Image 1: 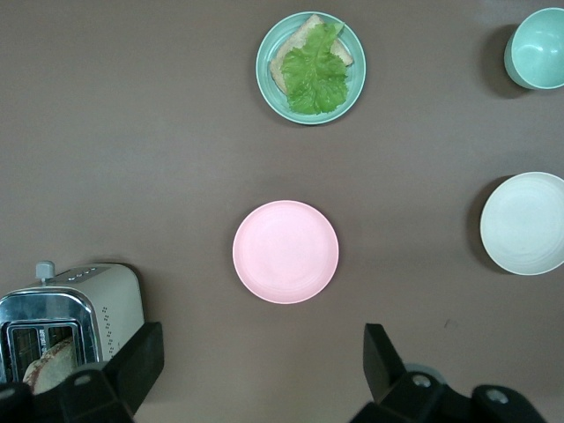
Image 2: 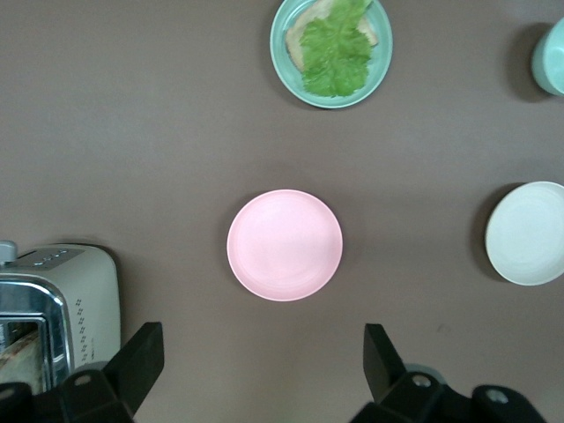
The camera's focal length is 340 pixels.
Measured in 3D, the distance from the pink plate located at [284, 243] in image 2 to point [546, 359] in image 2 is 61 centimetres.
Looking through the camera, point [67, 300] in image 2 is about 43 centimetres away.
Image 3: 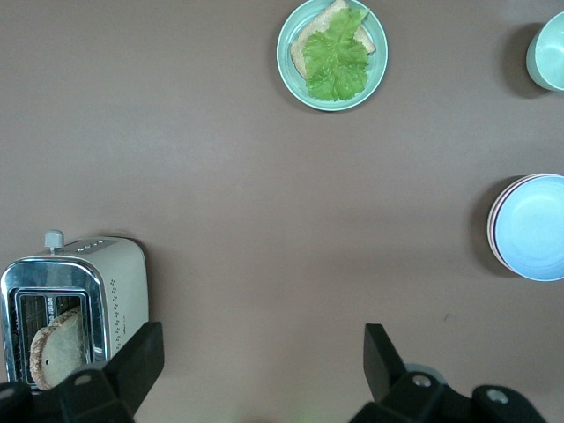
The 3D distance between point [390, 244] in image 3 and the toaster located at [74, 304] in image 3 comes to 56 centimetres.
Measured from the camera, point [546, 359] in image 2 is 71 centimetres away.
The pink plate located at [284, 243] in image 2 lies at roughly 61 centimetres from the camera.
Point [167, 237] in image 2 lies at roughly 59 centimetres from the camera.
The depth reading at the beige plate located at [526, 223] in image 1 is 66 centimetres.
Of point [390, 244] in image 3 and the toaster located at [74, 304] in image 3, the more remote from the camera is point [390, 244] in image 3.
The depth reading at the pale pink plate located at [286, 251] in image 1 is 66 centimetres.
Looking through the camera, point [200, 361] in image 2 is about 63 centimetres away.
